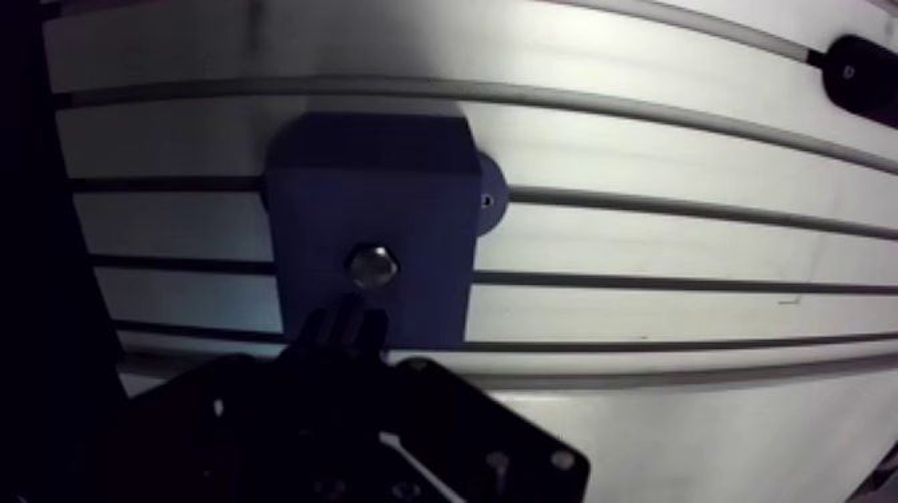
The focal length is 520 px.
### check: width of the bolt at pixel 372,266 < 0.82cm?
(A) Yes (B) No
B

